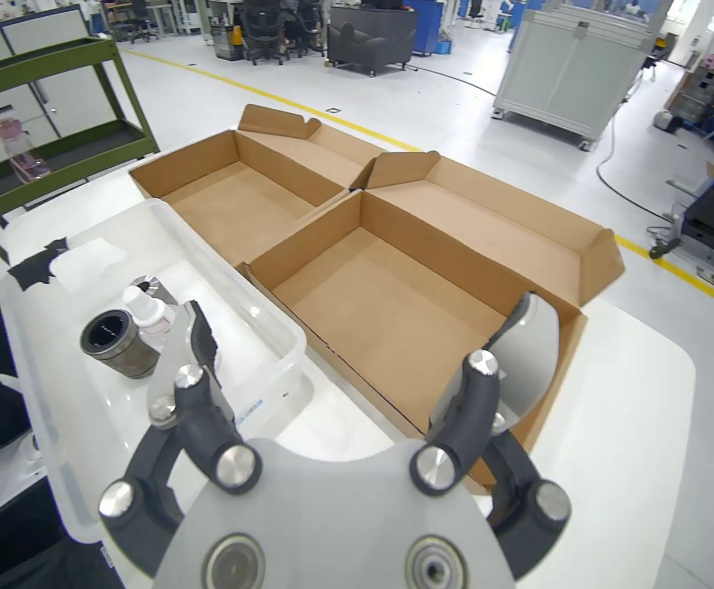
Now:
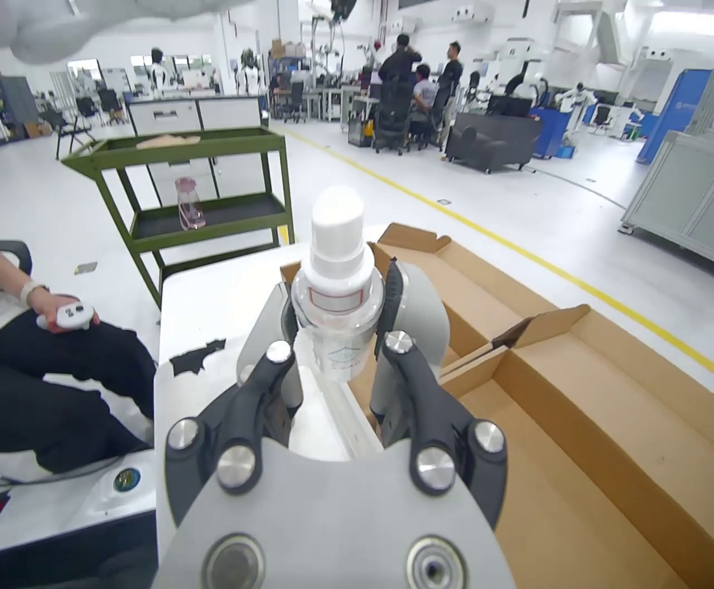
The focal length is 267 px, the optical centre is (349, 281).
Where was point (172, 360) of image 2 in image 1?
[11, 272]
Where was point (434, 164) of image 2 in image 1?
[318, 71]
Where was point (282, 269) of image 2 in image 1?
[133, 173]
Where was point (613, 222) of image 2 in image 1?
[487, 110]
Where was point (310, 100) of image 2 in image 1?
[158, 10]
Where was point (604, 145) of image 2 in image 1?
[480, 38]
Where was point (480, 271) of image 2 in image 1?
[350, 147]
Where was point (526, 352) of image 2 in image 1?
[380, 191]
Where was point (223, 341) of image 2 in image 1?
[63, 240]
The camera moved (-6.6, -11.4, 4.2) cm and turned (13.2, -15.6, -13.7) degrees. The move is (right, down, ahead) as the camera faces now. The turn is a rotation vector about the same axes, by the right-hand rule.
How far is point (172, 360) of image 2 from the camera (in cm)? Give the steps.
Same point in image 1: (11, 272)
Lens distortion: too large to triangulate
Depth ≈ 31.1 cm
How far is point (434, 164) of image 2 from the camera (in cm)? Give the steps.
Same point in image 1: (318, 71)
Lens distortion: too large to triangulate
Depth ≈ 327.7 cm
